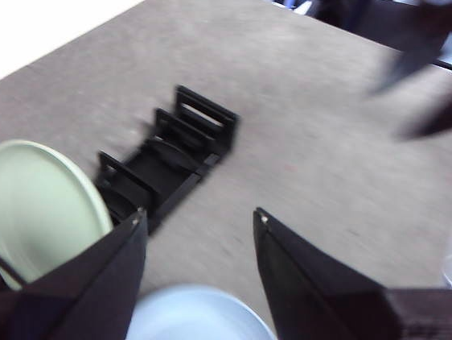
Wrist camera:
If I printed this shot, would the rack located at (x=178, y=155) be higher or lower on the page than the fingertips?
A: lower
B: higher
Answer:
B
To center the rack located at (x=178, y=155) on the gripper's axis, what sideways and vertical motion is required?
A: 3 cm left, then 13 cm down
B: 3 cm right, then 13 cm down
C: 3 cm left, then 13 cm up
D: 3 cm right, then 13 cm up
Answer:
A
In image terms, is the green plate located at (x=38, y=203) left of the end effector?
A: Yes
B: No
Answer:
A
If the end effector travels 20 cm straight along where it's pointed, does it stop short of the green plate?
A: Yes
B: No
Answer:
A
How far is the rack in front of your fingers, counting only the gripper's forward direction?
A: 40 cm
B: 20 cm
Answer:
A
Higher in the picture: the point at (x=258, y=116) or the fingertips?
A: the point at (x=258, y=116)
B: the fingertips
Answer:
A
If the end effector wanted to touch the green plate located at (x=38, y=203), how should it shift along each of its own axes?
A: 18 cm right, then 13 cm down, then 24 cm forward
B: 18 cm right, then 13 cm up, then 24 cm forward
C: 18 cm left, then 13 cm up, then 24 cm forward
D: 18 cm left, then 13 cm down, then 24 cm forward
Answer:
D
